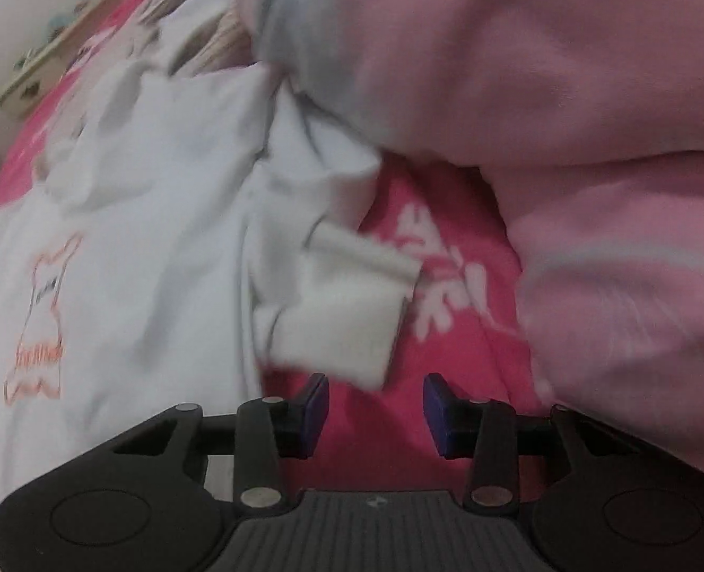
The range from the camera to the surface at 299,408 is 4 in.
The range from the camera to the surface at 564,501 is 2 in.
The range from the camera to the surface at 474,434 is 3 in.
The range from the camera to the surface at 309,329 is 5 in.
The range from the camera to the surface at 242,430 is 3 in.
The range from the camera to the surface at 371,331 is 5 in.
